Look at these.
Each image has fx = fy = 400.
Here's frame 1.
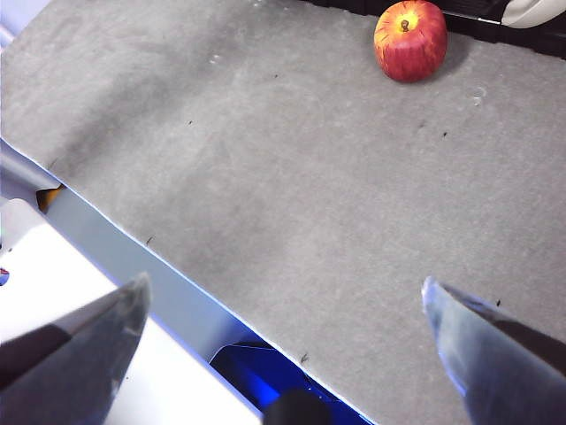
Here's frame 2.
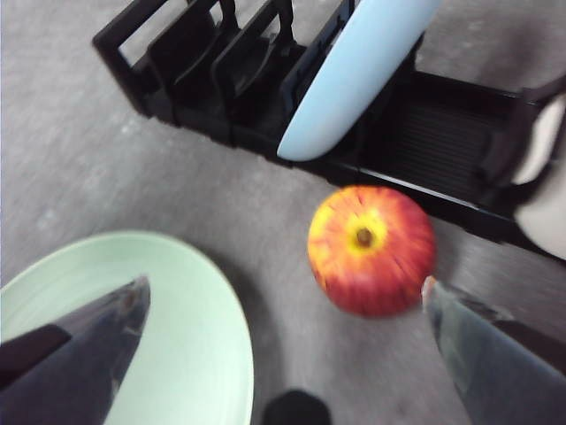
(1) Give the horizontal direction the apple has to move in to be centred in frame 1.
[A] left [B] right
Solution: [A] left
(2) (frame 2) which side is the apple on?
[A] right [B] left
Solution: [A] right
